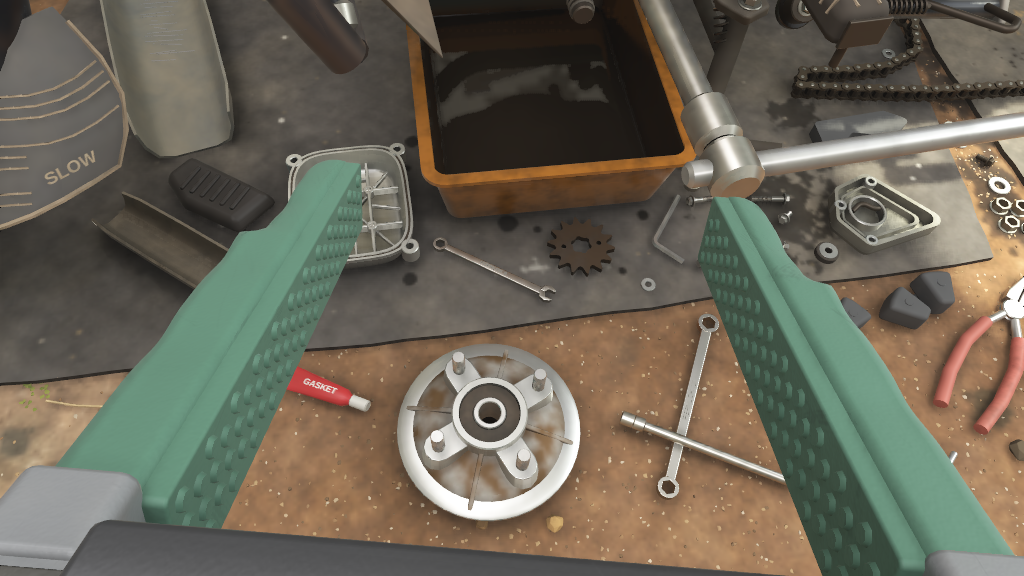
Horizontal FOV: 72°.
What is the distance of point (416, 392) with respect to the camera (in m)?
0.570

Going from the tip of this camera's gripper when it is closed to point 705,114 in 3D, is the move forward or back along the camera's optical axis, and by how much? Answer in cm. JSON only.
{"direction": "forward", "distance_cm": 15.5}

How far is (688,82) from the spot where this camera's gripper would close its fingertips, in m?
0.204

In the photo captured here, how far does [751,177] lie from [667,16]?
0.345 feet

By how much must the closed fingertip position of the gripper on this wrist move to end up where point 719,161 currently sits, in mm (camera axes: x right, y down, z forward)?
(86, -38, 143)

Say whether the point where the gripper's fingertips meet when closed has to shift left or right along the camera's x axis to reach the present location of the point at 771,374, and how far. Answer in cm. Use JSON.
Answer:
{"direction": "right", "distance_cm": 3.9}

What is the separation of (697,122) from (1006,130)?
0.490 ft

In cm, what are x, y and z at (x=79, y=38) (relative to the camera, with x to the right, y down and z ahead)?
(-25.0, -14.4, 40.9)

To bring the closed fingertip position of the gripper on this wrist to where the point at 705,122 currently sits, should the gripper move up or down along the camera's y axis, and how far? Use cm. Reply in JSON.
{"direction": "up", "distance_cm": 5.7}

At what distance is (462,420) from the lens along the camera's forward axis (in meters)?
0.532

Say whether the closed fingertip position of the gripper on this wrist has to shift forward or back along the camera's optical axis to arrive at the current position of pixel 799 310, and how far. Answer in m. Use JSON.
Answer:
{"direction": "back", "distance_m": 0.046}

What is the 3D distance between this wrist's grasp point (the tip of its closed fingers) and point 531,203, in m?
0.509

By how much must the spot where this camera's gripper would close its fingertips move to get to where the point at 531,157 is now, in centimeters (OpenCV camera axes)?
(1.4, -11.2, 53.7)

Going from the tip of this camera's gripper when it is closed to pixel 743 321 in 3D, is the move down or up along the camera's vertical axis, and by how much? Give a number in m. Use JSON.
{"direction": "down", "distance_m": 0.024}

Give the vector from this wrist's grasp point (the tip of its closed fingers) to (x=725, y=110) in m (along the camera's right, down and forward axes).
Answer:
(0.092, -0.063, 0.155)

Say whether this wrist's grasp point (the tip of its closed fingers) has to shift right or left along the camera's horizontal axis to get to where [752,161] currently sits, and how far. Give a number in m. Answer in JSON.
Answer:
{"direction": "right", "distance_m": 0.099}

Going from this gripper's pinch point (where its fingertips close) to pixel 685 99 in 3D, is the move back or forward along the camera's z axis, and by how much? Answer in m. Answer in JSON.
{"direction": "forward", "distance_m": 0.171}

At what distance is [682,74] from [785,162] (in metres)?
0.066

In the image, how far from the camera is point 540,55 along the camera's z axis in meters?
0.778

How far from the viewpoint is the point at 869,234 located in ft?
2.280
